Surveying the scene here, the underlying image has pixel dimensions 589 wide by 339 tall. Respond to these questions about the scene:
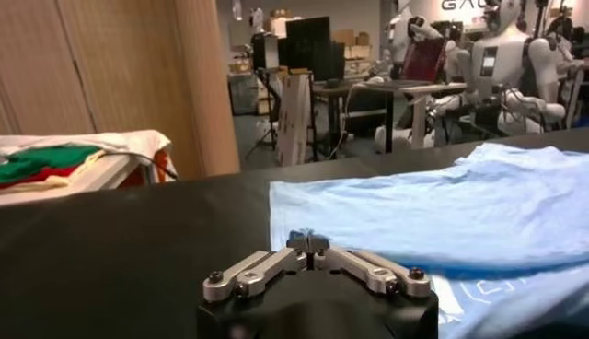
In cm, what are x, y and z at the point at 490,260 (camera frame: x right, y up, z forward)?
(17.6, -8.0, 26.8)

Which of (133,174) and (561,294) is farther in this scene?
(133,174)

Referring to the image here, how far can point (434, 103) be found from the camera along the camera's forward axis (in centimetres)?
197.5

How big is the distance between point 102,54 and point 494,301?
1.71 m

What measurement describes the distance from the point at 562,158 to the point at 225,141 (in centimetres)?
126.3

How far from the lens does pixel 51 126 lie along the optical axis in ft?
4.99

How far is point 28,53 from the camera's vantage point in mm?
1388

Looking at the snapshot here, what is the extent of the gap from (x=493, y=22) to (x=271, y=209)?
191.7 cm

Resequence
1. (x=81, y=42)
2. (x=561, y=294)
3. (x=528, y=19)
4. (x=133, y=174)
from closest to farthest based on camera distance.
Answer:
(x=561, y=294) < (x=133, y=174) < (x=81, y=42) < (x=528, y=19)

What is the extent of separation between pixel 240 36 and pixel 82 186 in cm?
676.2

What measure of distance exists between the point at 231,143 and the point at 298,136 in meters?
1.11

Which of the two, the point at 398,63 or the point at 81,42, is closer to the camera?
the point at 81,42

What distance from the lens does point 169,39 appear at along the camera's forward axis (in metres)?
1.59

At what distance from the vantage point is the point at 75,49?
1.34m

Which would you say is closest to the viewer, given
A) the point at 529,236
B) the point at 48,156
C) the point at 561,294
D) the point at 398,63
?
the point at 561,294

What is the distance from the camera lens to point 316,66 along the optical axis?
207.6 centimetres

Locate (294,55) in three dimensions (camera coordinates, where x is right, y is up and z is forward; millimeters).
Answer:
(-7, 800, 2105)

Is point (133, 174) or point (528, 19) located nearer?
point (133, 174)

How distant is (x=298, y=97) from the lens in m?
2.35

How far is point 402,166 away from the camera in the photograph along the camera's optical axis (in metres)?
0.51

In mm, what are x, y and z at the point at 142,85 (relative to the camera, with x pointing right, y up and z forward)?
(-789, 440, 1550)

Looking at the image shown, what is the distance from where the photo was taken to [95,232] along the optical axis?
1.246ft

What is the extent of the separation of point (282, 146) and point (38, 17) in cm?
195.0
